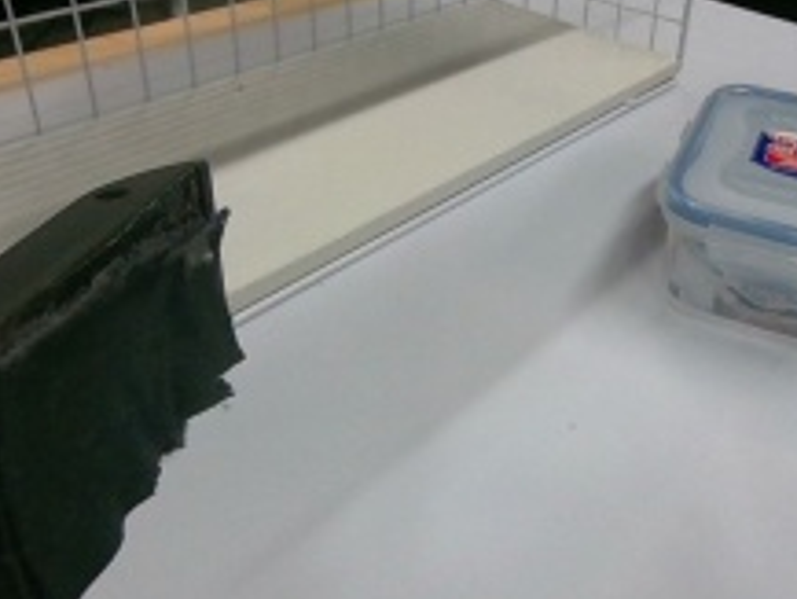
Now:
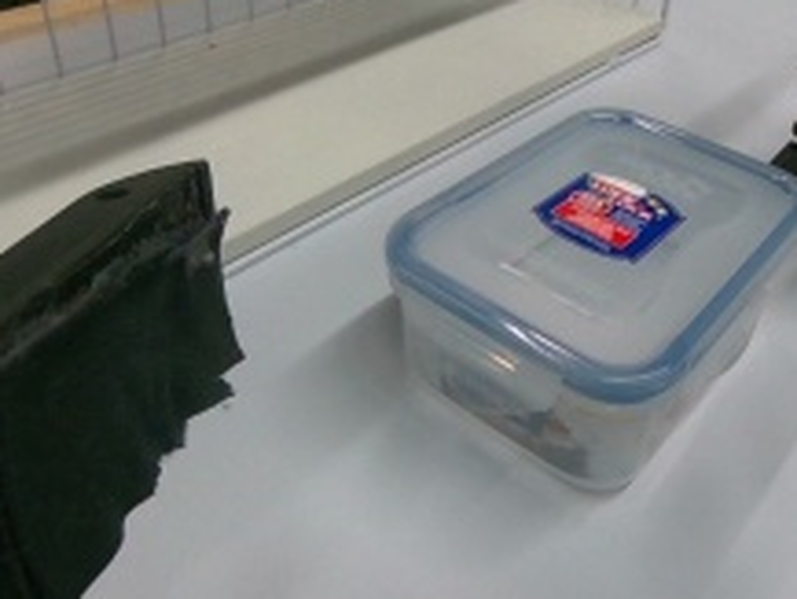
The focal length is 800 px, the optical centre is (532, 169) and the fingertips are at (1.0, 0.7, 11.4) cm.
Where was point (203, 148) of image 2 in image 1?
[232, 188]
